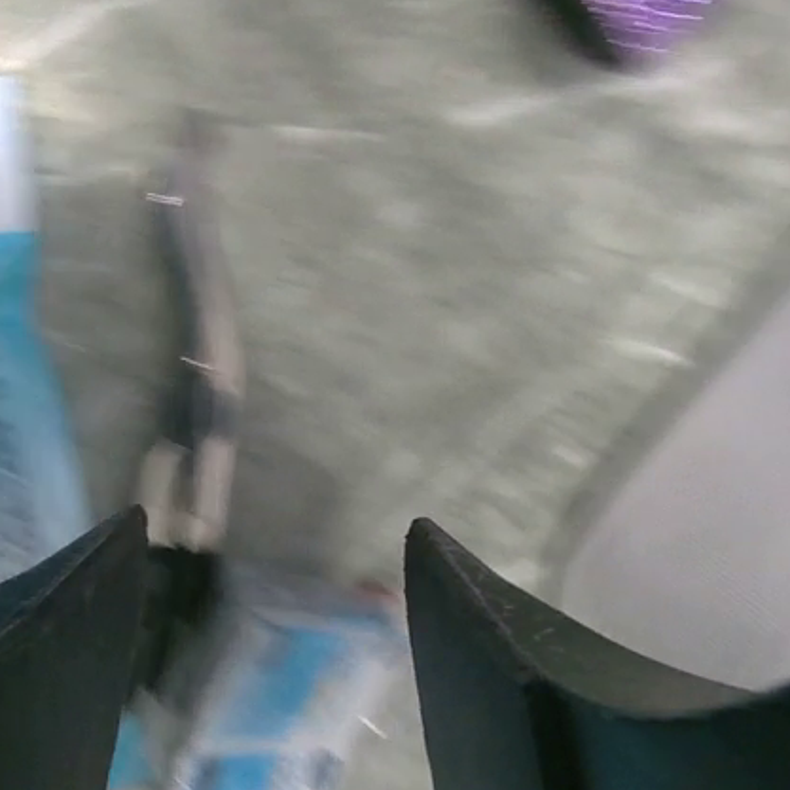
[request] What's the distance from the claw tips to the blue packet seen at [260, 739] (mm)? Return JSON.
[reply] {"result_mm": 82}
